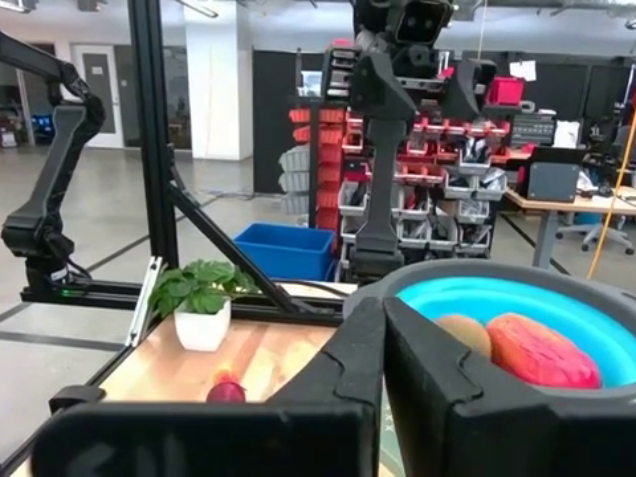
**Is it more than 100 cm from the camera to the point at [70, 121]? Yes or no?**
no

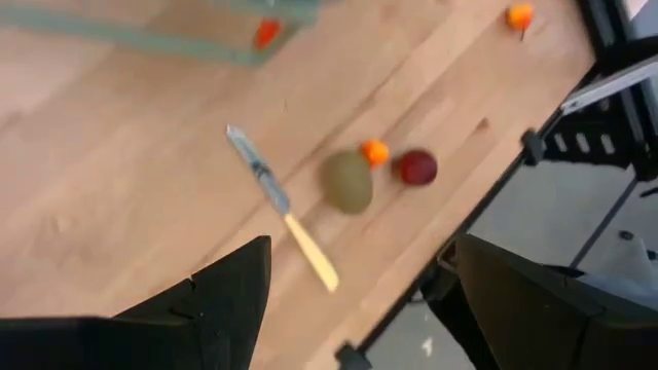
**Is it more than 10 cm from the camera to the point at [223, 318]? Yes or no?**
no

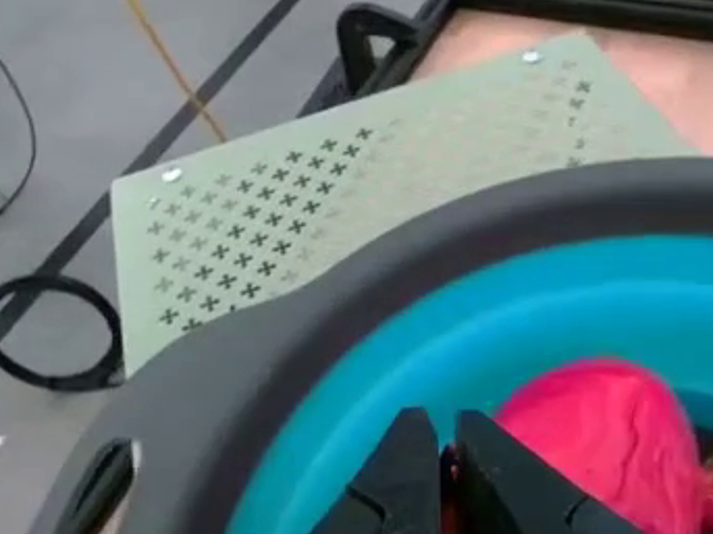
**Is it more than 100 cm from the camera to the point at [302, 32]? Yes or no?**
yes

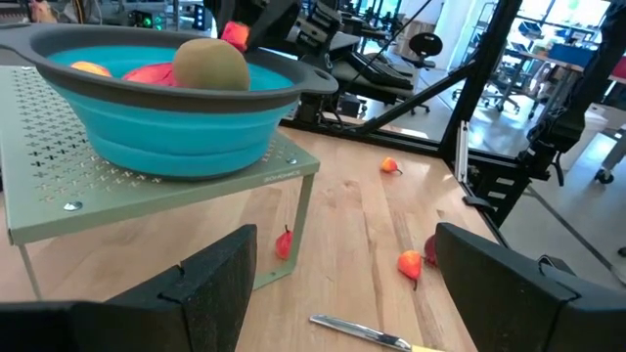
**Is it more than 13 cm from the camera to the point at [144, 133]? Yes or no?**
yes

